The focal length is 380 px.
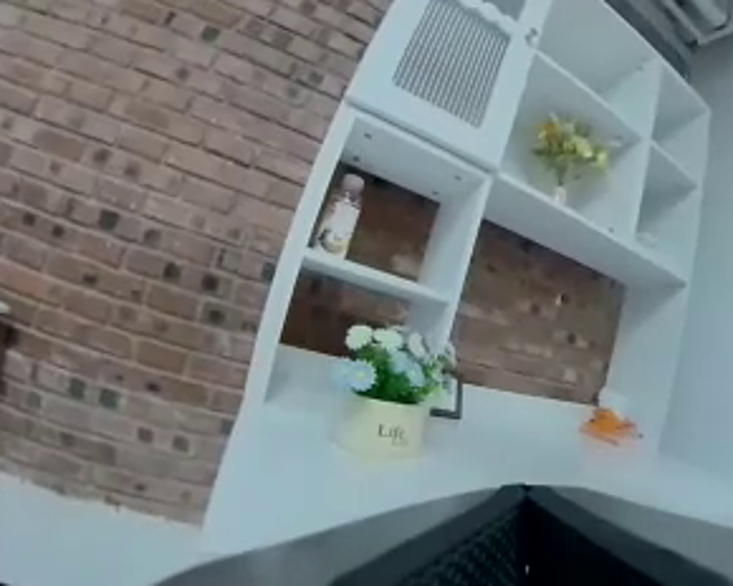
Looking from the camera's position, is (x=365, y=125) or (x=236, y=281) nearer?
(x=365, y=125)

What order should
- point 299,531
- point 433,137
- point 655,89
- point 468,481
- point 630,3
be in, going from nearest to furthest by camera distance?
point 299,531 → point 468,481 → point 433,137 → point 655,89 → point 630,3

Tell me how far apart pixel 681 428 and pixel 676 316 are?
409 mm

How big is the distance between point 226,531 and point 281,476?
0.120 metres

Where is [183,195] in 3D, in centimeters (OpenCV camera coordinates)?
(-41.0, -20.7, 87.0)

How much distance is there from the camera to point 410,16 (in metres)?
0.629

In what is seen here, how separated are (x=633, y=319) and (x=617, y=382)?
215 millimetres

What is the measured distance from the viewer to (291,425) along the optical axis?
0.555 metres

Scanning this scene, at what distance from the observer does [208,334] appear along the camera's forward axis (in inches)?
34.85

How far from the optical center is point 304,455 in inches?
18.32

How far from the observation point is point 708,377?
849mm

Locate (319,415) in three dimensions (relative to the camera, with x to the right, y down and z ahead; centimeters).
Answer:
(-8.2, 19.7, 63.8)

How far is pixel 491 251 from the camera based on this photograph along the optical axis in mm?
1025

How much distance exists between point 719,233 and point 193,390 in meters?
1.650

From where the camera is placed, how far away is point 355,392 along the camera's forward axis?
54.3 centimetres

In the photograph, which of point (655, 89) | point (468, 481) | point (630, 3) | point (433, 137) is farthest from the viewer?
point (630, 3)

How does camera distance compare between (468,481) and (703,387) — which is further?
(703,387)

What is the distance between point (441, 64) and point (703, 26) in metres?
1.538

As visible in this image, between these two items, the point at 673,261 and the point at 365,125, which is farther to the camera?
the point at 673,261

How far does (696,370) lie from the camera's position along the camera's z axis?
898mm

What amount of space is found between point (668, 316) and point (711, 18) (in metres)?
1.387

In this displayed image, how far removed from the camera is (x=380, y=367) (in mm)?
513

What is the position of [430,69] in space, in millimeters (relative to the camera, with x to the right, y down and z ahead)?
(92, -407, 643)
